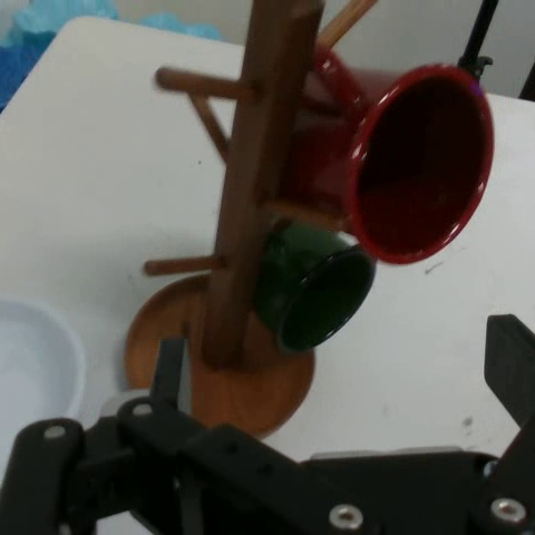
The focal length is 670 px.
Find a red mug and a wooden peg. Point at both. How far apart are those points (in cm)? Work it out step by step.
Red mug: at (400, 164), depth: about 39.6 cm
Wooden peg: at (346, 19), depth: about 31.9 cm
Offset across the image: about 7.3 cm
Depth offset = 39.6 - 31.9 = 7.7 cm
Distance = sqrt(offset across the image^2 + depth offset^2) = sqrt(7.3^2 + 7.7^2) = 10.6 cm
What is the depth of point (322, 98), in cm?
33.2
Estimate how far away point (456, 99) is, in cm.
34.5
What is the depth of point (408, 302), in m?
0.570
